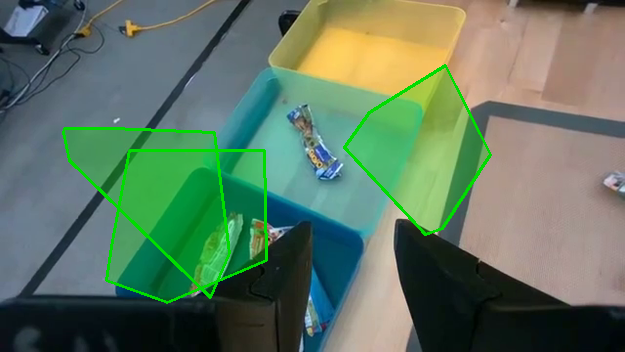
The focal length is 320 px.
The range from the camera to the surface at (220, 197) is 18.6 inches.
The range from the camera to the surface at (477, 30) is 20.6 inches.
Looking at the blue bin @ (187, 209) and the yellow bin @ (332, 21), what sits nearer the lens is the blue bin.
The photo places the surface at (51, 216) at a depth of 66.0 inches.
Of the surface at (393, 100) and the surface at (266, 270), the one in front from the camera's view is the surface at (266, 270).
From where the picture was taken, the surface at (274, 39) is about 77.0 inches away.
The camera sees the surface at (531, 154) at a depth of 16.1 inches.
